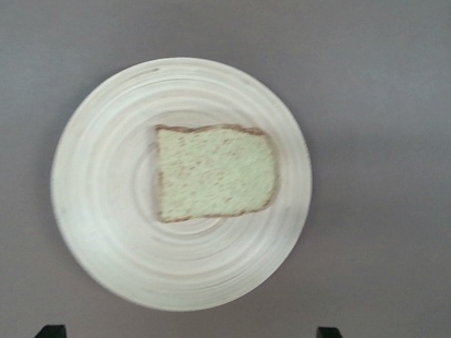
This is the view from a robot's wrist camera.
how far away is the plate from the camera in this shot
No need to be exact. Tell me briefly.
Approximately 54 cm.
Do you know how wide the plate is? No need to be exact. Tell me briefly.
Approximately 31 cm.
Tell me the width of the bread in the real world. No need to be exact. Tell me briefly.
Maybe 14 cm.
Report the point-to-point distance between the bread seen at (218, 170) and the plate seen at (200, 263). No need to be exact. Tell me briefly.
Just about 12 cm.
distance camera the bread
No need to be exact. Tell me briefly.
I'd say 50 cm.
